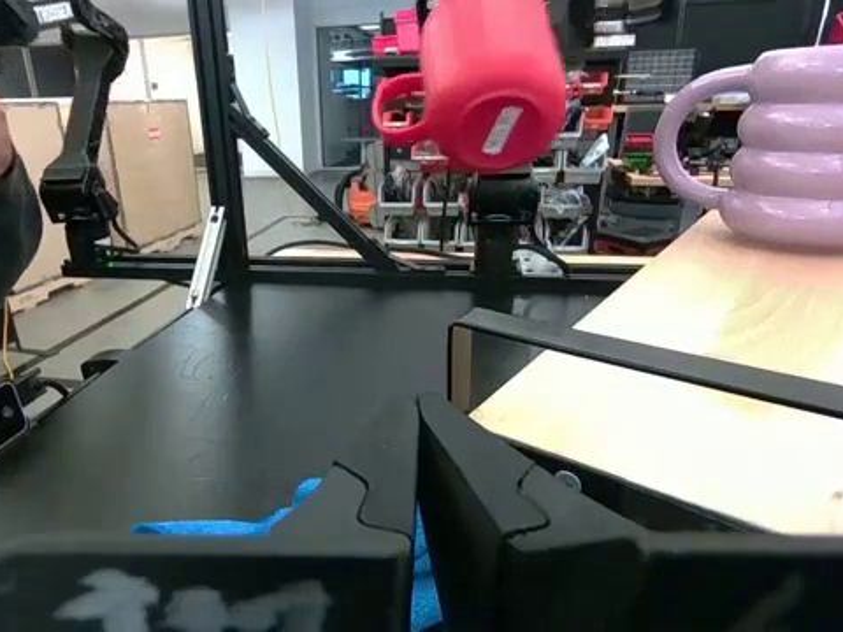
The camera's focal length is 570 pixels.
To back the gripper away from the lilac mug near (824, 160) along the image's horizontal axis, should it move left or right?
1) left 2) right

1

Which lateral side of the red mug near (489, 79), as seen in the photo, are the fingertips on?
1) right 2) left

2

